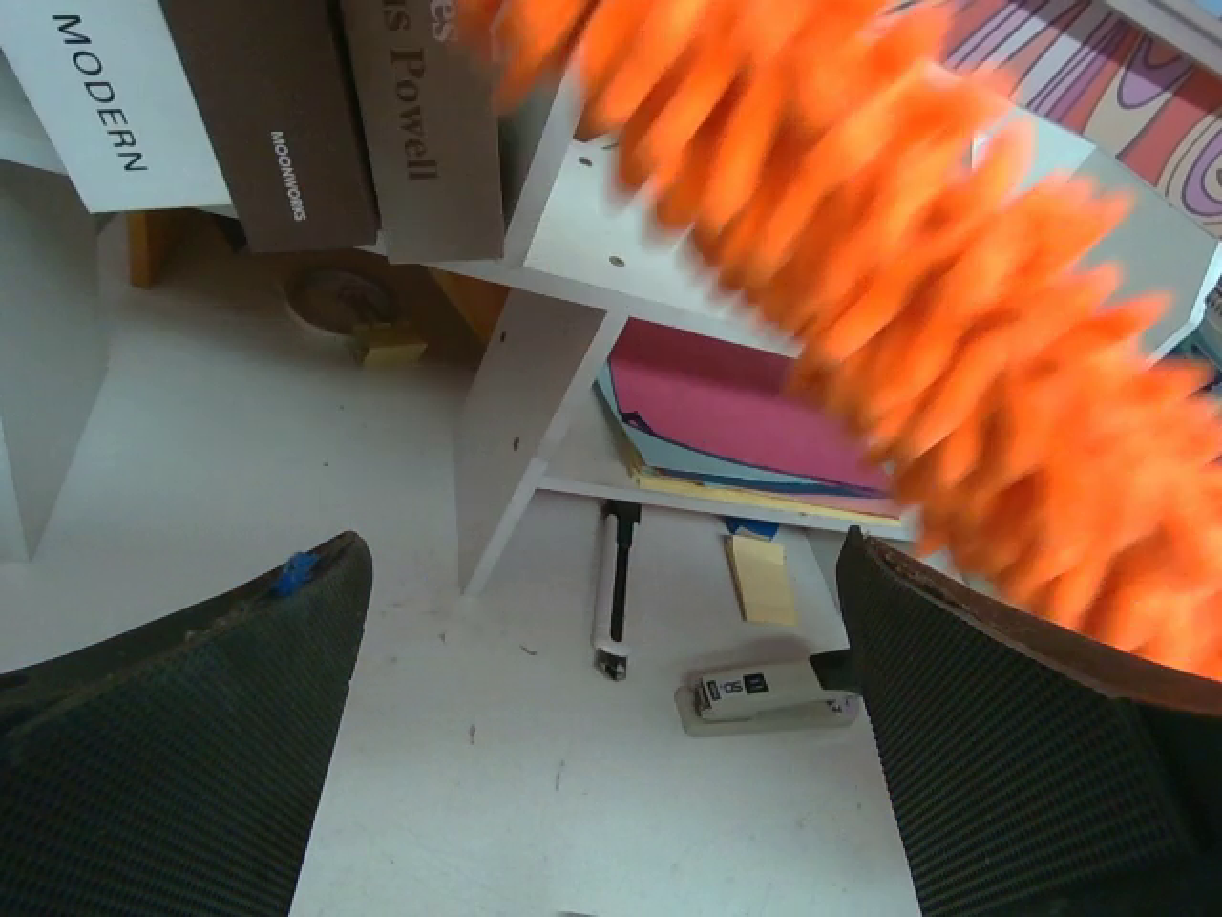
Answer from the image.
<question>camera to the stapler distance pls
I need it in inches. No need to be exact. Just the number.</question>
<answer>19</answer>
<question>What's the spatial distance between the stapler at x=812, y=692 and the yellow note at x=757, y=562, in inches? No need to be exact. Just the number.</question>
<answer>5</answer>
<question>Quick question, how long is the yellow note, in inches? No need to be exact. Just the number.</question>
<answer>3</answer>
